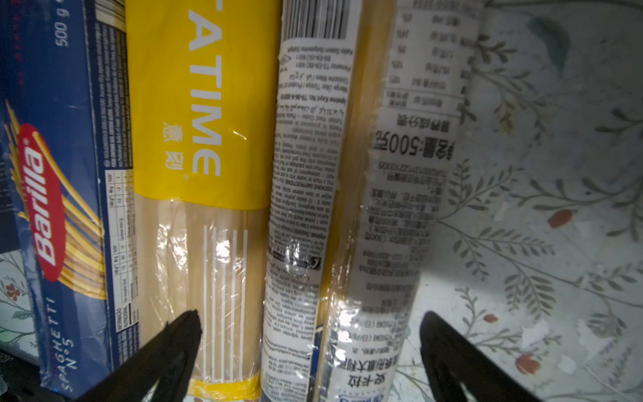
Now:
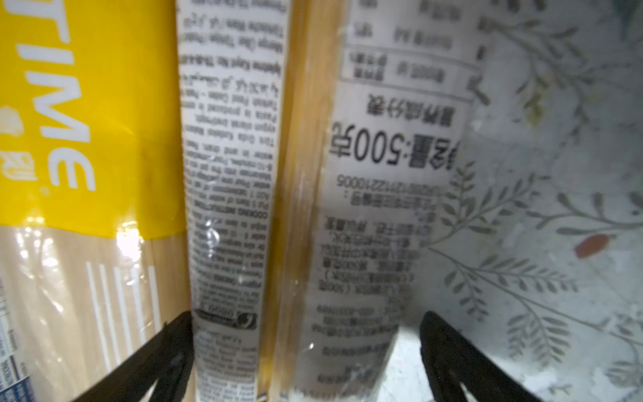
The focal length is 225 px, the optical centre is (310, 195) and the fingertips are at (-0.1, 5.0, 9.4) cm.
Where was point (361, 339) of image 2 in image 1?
[393, 278]
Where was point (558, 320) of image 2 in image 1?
[543, 278]
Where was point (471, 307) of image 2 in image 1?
[474, 269]
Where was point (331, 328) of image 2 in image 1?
[373, 268]
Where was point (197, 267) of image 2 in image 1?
[283, 225]
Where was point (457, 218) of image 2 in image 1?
[459, 199]
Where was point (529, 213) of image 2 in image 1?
[511, 194]
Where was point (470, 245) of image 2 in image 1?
[470, 219]
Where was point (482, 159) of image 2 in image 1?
[474, 156]
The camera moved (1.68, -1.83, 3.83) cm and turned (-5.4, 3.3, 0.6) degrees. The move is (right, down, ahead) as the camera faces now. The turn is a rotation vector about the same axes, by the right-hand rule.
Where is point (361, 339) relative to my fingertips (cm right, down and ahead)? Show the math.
Same point in image 1: (393, 278)
Lens distortion: small
With the camera's turn undone = (393, 278) rotated by (5.4, -3.3, -0.6) degrees = (377, 253)
Shift in y = 253 − 339 = -86 px
Pixels from centre = 253 − 195 = 58 px
Depth = (focal length × move down − pixels from centre × move ahead) ÷ shift = (225 × (-1.83) − 58 × 3.83) ÷ (-86) = (-411.75 − 222.14) ÷ (-86) = -633.89 ÷ (-86) = 7.4 cm
Right of the camera ≈ 1.7 cm
Down from the camera ≈ 4.4 cm
From the fingertips = (right, down, depth) − fingertips = (1.7, 4.4, 7.4) − (-0.1, 5.0, 9.4) = (1.8, -0.6, -2.0) cm
Between the fingers? maybe
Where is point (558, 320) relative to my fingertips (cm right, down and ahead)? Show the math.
Same point in image 1: (543, 278)
Lens distortion: small
With the camera's turn undone = (543, 278) rotated by (5.4, -3.3, -0.6) degrees = (512, 249)
Shift in y = 249 − 320 = -71 px
Pixels from centre = 249 − 195 = 54 px
Depth = (focal length × move down − pixels from centre × move ahead) ÷ shift = (225 × (-1.83) − 54 × 3.83) ÷ (-71) = (-411.75 − 206.82) ÷ (-71) = -618.57 ÷ (-71) = 8.7 cm
Right of the camera ≈ 9.7 cm
Down from the camera ≈ 4.5 cm
From the fingertips = (right, down, depth) − fingertips = (9.7, 4.5, 8.7) − (-0.1, 5.0, 9.4) = (9.8, -0.5, -0.7) cm
Between the fingers? no
